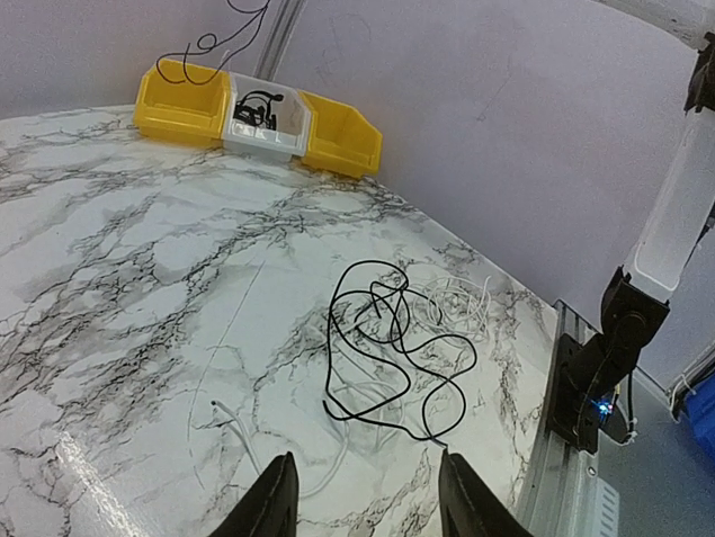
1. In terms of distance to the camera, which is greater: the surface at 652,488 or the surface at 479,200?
the surface at 479,200
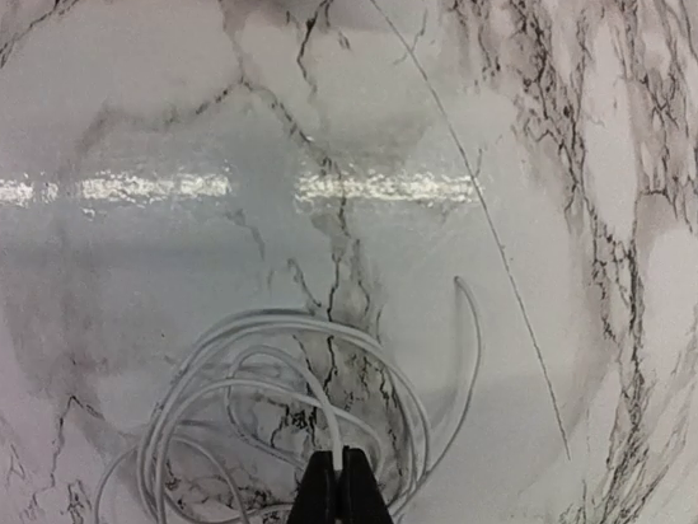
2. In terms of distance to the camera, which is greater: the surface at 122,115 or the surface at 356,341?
the surface at 356,341
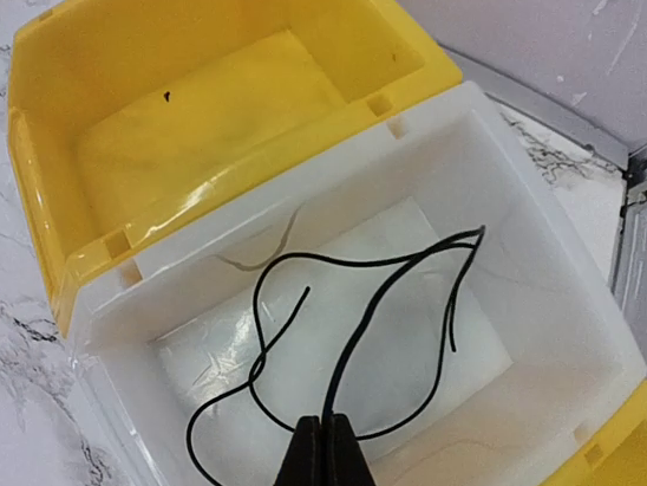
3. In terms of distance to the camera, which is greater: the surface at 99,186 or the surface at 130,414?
the surface at 99,186
